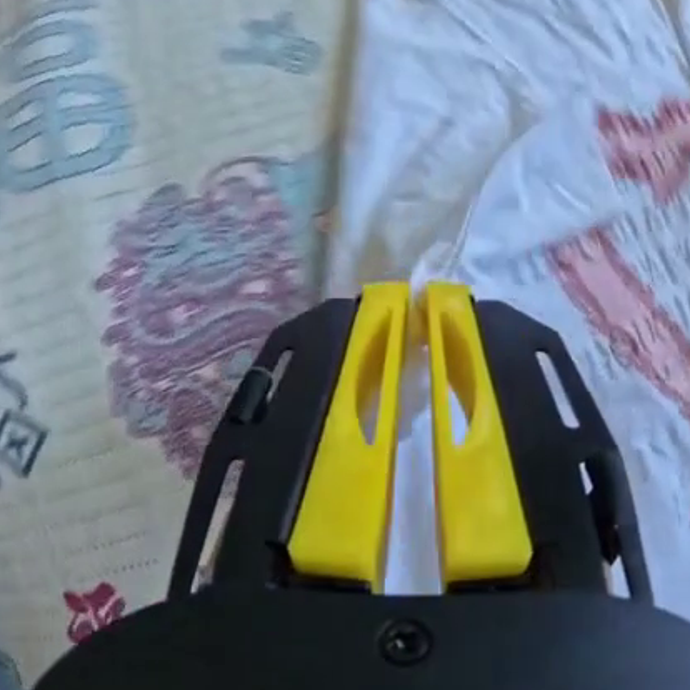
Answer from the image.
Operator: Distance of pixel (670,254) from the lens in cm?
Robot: 30.3cm.
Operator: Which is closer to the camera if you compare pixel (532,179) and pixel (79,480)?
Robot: Pixel (79,480).
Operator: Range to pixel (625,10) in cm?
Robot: 33.3cm.
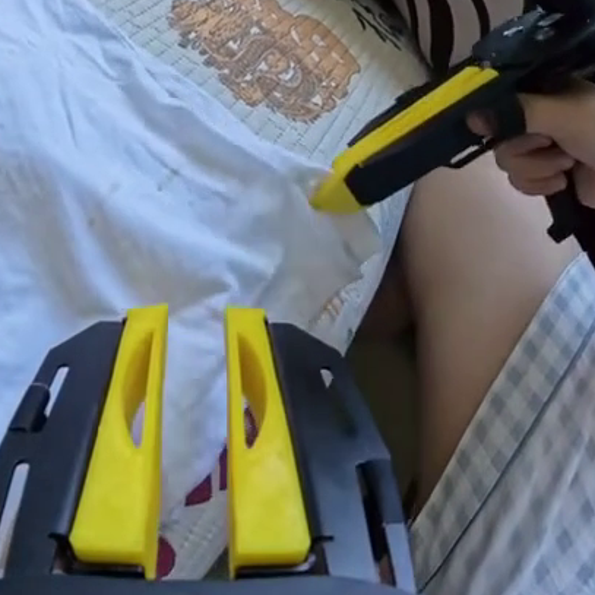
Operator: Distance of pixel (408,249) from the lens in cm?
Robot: 44.0cm.
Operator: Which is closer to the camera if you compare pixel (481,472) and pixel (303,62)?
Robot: Pixel (481,472).
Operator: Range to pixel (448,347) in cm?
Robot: 36.6cm.
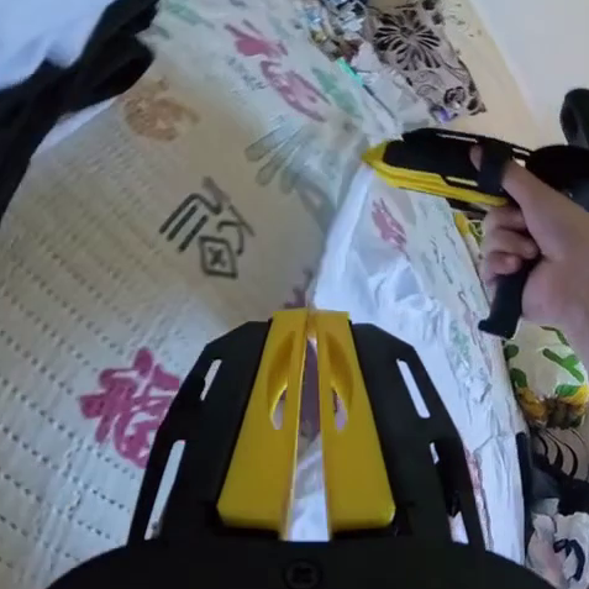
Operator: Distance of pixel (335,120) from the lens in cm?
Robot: 61.1cm.
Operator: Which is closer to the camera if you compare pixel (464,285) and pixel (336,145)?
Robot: Pixel (336,145).
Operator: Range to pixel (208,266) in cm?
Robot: 24.2cm.
